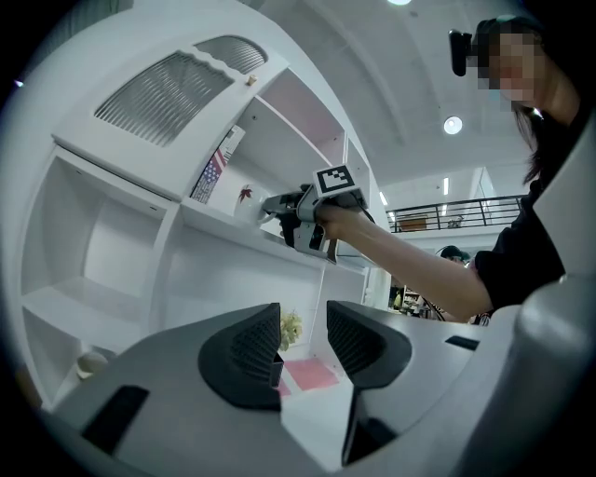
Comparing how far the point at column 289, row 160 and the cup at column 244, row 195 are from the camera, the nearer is the cup at column 244, row 195.
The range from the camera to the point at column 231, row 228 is 0.275 m.
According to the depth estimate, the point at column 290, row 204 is 0.246 m from the camera.
